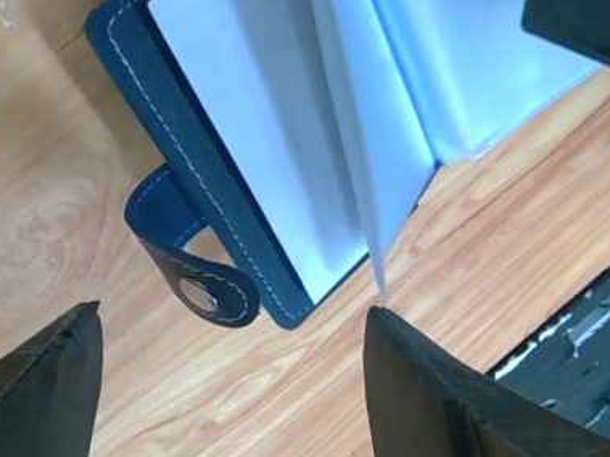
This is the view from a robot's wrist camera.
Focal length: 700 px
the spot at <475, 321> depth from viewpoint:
270 millimetres.
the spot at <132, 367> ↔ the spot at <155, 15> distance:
113 millimetres.
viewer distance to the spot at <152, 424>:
225 millimetres.
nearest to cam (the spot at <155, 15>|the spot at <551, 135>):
The spot at <155, 15>.
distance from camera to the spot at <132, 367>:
213 millimetres.
